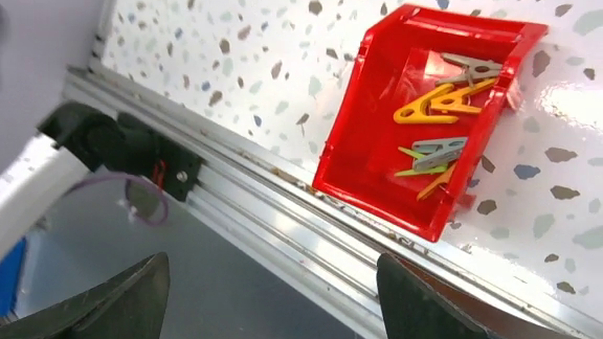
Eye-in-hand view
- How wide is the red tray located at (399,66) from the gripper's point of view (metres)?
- about 0.120 metres
